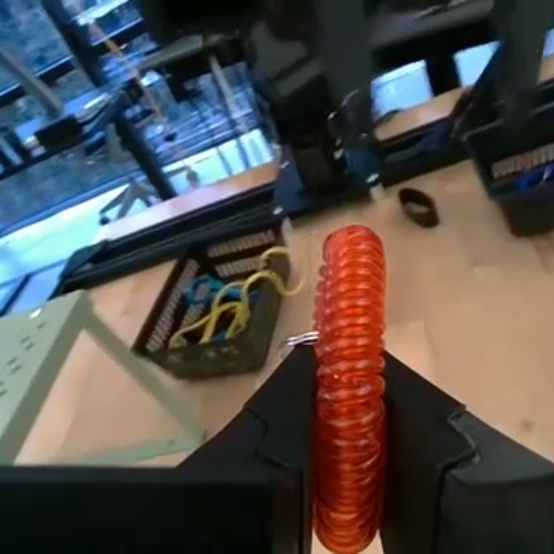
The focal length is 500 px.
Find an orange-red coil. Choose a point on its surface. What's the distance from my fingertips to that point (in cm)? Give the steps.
Where the fingertips would meet: pixel (335, 369), depth ≈ 11.0 cm
Orange-red coil: pixel (348, 456), depth ≈ 7.8 cm
Ahead = object depth − fingertip depth = 7.8 − 11.0 = -3.2 cm
Right of the fingertips ≈ -0.1 cm
Down from the fingertips ≈ 0.8 cm
Total distance = √(ahead² + right² + down²) = √((-3.2)² + (-0.1)² + 0.8²) = 3.3 cm
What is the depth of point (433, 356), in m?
0.348
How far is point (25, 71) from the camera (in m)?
2.378
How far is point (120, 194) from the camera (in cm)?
306.1
